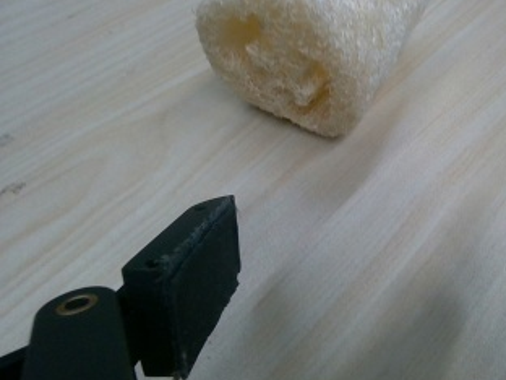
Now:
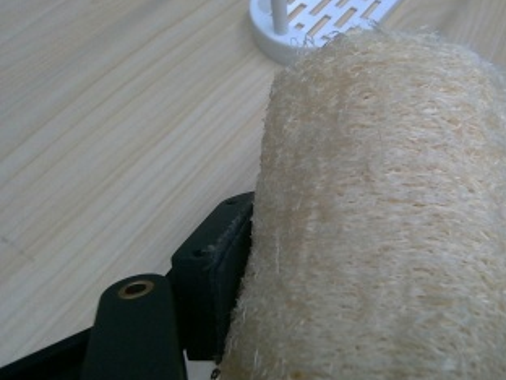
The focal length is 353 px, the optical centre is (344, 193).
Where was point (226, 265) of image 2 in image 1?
on the gripper
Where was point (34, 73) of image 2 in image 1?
out of view
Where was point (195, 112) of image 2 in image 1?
out of view
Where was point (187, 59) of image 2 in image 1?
out of view
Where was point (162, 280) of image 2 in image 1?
on the gripper
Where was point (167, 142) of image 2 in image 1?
out of view
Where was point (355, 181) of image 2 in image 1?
out of view
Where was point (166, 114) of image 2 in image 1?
out of view
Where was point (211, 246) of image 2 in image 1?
on the gripper
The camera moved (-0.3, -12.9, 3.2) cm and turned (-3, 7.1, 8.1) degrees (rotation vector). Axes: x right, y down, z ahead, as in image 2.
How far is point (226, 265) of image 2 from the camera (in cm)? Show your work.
In image 1: it moves with the camera, so can't triangulate
Estimated depth ≈ 7.0 cm
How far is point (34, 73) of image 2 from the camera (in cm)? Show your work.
In image 1: out of view, so can't triangulate
Estimated depth ≈ 18.4 cm
